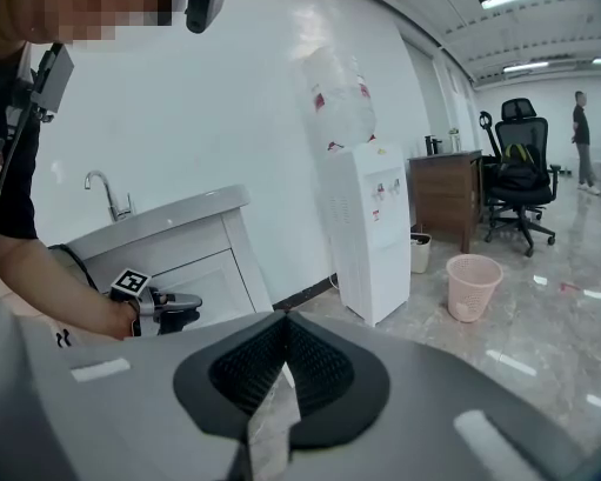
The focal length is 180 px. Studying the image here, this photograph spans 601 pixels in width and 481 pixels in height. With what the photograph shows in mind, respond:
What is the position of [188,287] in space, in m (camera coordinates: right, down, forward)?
(-0.277, 0.122, 0.393)

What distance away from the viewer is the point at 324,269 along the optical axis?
1.197 metres

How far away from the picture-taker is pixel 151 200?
0.647m

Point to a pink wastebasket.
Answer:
(472, 285)

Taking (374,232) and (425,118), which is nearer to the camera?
(374,232)

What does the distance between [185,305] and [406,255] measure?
36.60 inches

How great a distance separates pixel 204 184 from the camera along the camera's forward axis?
74.8cm

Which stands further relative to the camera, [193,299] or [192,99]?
[192,99]

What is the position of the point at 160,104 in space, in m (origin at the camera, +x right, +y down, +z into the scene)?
(-0.660, -0.637, 0.553)

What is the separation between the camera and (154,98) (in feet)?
1.737

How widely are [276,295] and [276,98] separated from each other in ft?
3.820

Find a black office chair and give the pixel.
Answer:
(523, 196)

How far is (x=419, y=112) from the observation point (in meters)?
1.428

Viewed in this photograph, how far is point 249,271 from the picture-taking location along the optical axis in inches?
18.31

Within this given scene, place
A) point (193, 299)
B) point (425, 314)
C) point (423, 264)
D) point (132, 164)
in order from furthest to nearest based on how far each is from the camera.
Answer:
point (423, 264), point (425, 314), point (132, 164), point (193, 299)

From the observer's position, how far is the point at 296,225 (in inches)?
40.42

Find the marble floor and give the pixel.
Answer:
[578,327]

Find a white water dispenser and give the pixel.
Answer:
(372, 227)

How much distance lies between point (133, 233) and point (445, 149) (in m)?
3.153

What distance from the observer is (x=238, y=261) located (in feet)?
1.453

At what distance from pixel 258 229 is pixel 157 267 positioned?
60.2 cm
